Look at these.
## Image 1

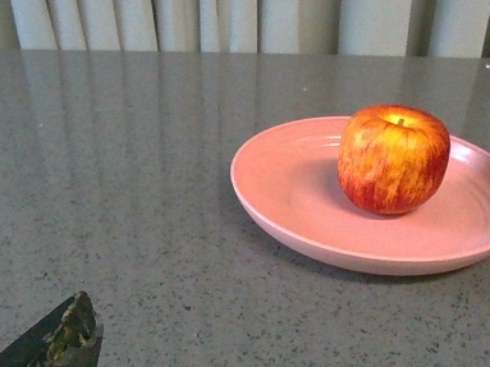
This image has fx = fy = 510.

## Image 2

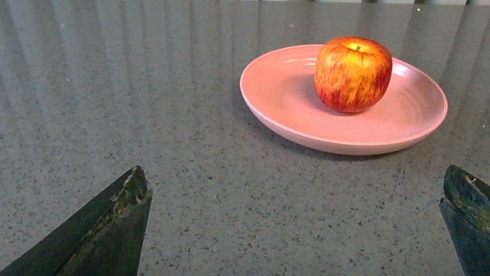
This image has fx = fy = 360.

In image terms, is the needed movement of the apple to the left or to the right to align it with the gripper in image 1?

left

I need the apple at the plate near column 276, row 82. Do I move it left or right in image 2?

left

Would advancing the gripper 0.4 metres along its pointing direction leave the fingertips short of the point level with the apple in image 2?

nope

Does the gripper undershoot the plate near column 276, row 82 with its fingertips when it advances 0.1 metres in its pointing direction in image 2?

yep

